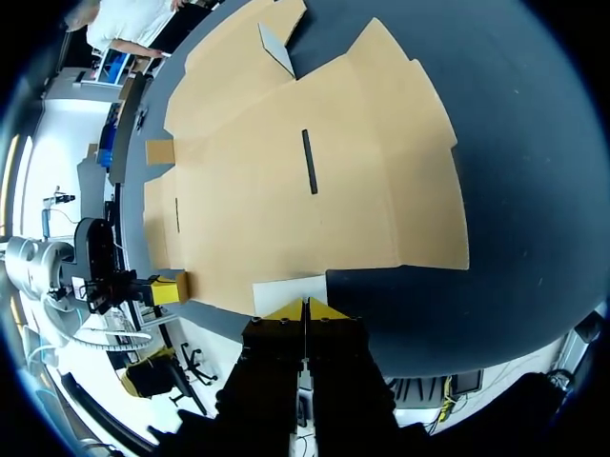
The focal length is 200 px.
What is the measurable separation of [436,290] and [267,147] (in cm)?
14.2

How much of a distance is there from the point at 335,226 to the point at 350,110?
7.0 cm

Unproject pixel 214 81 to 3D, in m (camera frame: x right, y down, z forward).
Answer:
(-0.112, -0.179, 0.175)

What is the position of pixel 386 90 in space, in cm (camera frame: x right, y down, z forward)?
(4.6, -8.1, 9.0)

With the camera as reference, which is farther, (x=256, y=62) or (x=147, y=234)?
(x=147, y=234)

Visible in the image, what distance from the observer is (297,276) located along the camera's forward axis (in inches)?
4.99

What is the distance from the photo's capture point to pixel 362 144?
102mm

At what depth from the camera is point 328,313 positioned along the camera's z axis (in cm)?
9.0

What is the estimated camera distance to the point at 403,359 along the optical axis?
3.73 inches

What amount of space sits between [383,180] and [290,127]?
0.240ft

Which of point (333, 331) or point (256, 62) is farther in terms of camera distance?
point (256, 62)

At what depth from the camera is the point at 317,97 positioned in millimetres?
113

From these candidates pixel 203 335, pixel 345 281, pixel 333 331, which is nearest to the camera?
pixel 333 331

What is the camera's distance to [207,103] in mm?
180

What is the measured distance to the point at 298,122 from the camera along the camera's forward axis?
121 mm

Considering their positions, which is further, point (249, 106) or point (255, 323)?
point (249, 106)

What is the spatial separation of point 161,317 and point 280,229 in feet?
4.670

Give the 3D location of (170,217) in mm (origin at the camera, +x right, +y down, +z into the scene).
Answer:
(-186, -16, 227)

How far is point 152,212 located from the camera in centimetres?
24.3

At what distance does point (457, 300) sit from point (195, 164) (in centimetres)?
25.4

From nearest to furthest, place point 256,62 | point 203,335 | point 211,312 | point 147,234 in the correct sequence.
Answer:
1. point 256,62
2. point 211,312
3. point 147,234
4. point 203,335

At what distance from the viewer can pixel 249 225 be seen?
0.147 m

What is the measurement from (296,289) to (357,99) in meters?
0.122
